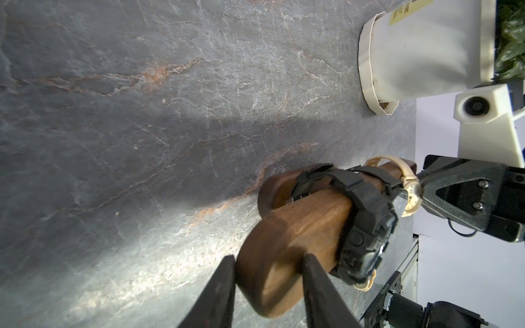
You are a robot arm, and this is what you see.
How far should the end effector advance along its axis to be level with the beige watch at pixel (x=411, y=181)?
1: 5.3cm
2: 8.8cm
2
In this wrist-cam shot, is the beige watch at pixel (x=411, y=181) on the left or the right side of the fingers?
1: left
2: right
2
